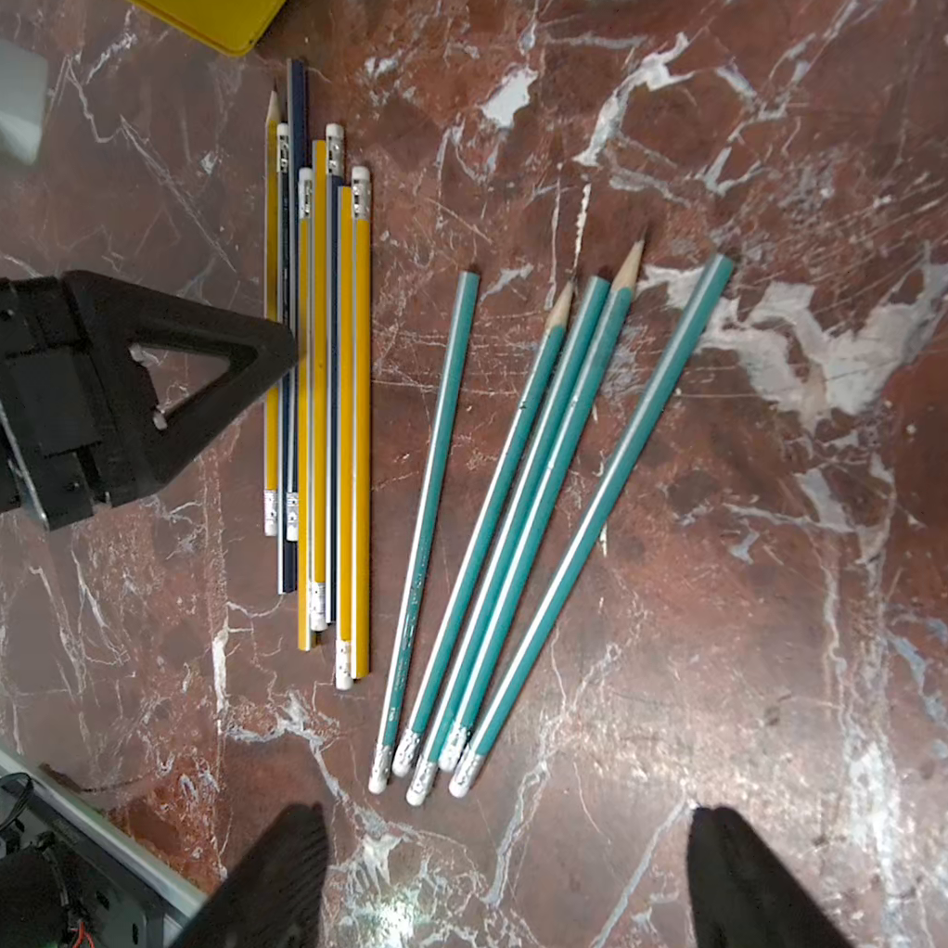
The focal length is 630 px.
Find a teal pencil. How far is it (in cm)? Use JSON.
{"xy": [720, 270], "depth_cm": 17.3}
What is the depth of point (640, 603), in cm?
19.3
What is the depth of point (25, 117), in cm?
19.3
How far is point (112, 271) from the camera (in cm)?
35.6
